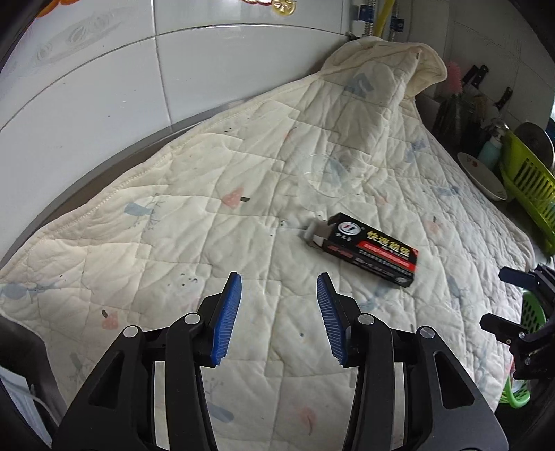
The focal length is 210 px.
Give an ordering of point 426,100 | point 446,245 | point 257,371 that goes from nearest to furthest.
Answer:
point 257,371 → point 446,245 → point 426,100

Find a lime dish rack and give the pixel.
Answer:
(530, 187)

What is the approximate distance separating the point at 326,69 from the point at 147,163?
0.294 meters

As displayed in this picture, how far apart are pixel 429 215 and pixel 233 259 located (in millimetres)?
289

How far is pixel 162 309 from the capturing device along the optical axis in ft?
0.587

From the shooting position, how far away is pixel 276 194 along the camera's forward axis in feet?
0.883

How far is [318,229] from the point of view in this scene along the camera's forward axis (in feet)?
0.796

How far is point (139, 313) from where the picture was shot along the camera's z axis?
0.567 feet

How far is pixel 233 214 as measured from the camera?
0.249 m

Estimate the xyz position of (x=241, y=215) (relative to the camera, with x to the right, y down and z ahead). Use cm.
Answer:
(-4.4, -1.1, 25.0)

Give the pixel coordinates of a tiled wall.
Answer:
[103,86]

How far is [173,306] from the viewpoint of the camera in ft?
0.598

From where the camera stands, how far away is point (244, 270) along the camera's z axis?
21.3 cm

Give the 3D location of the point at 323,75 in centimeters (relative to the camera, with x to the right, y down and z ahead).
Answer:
(6.9, -23.4, 27.3)

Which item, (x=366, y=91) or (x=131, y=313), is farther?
(x=366, y=91)

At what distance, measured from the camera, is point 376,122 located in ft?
0.878

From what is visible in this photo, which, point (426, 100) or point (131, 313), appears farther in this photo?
point (426, 100)

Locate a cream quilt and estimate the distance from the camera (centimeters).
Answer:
(180, 222), 22.3 centimeters

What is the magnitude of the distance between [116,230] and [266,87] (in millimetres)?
258

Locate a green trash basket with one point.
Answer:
(530,312)

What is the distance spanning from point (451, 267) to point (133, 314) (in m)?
0.386
